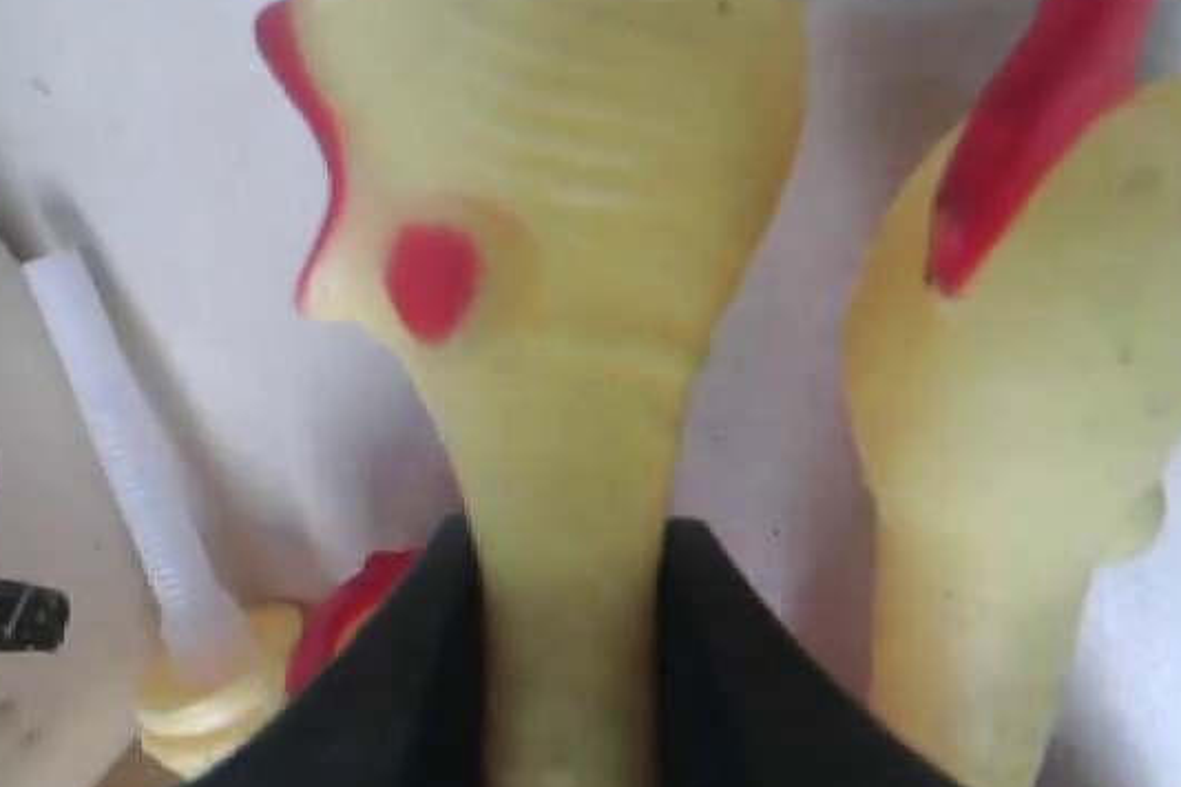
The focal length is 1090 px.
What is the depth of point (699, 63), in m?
0.095
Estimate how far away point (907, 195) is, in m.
0.114
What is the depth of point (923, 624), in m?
0.136
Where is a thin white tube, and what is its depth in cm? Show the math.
Position in the image: (202, 620)
Endpoints: (43, 258), (226, 680)
Size in the image = sqrt((226 - 43)**2 + (680 - 258)**2) = 460 px
Actual size ~ 9.3 cm
Distance = focal length * actual size / size in the image = 1090 * 9.3 / 460 = 22.0 cm
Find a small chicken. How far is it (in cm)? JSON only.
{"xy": [1033, 334], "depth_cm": 10.2}
